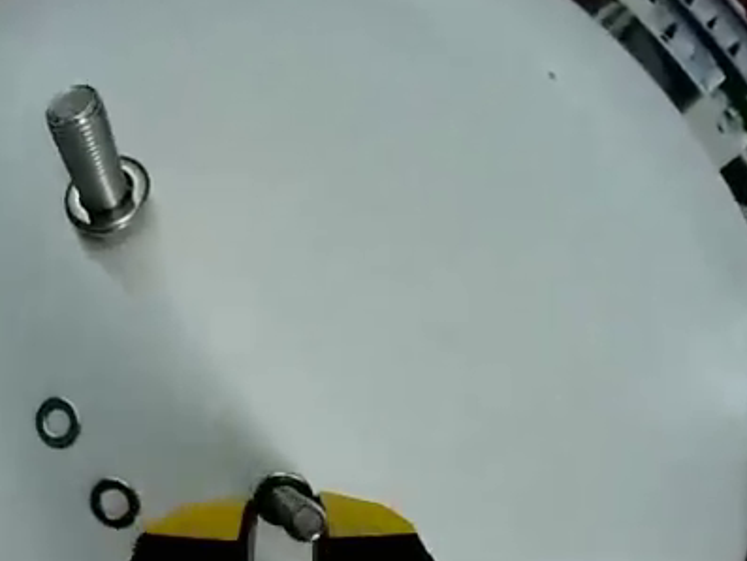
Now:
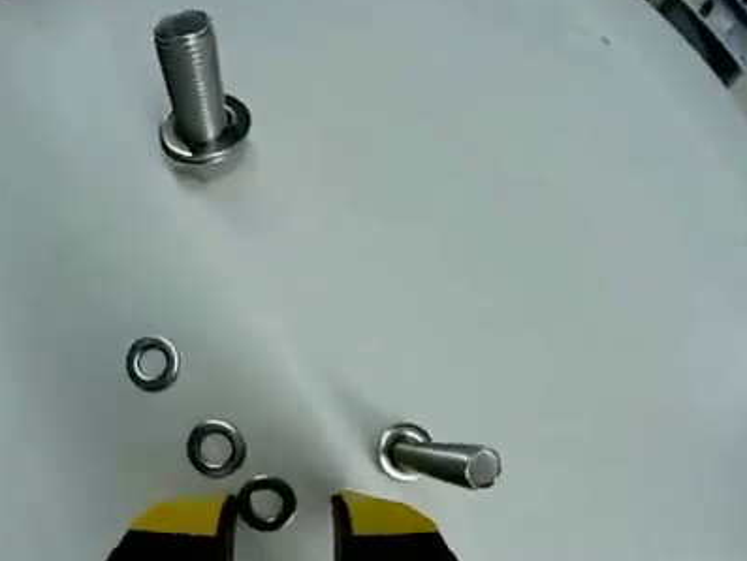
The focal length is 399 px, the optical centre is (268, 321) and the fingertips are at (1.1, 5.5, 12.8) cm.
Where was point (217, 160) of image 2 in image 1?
[119, 228]
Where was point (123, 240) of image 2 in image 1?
[33, 301]
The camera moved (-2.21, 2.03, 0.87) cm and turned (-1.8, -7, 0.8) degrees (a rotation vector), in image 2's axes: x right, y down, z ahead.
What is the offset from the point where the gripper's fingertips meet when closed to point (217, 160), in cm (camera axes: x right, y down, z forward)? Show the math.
Same point in image 1: (119, 228)
Lens distortion: small
Without the rotation = (119, 228) rotated by (1.8, 7, -0.8) degrees = (170, 220)
Shift in y = 220 − 160 = 60 px
Pixels from centre = 220 − 321 = -101 px
Depth = (focal length × move down − pixels from centre × move ahead) ÷ shift = (399 × 2.03 − (-101) × 0.87) ÷ 60 = (809.97 − (-87.87)) ÷ 60 = 897.84 ÷ 60 = 15.0 cm
Right of the camera ≈ -2.1 cm
Down from the camera ≈ -6.4 cm
From the fingertips = (right, down, depth) − fingertips = (-2.1, -6.4, 15.0) − (1.1, 5.5, 12.8) = (-3.2, -11.9, 2.2) cm
Between the fingers? no
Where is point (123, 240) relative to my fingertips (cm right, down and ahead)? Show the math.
Same point in image 1: (33, 301)
Lens distortion: significant, but it mostly cancels in the depth
Without the rotation = (33, 301) rotated by (1.8, 7, -0.8) degrees = (94, 293)
Shift in y = 293 − 240 = 53 px
Pixels from centre = 293 − 321 = -28 px
Depth = (focal length × move down − pixels from centre × move ahead) ÷ shift = (399 × 2.03 − (-28) × 0.87) ÷ 53 = (809.97 − (-24.36)) ÷ 53 = 834.33 ÷ 53 = 15.7 cm
Right of the camera ≈ -6.1 cm
Down from the camera ≈ -3.4 cm
From the fingertips = (right, down, depth) − fingertips = (-6.1, -3.4, 15.7) − (1.1, 5.5, 12.8) = (-7.2, -8.9, 2.9) cm
Between the fingers? no
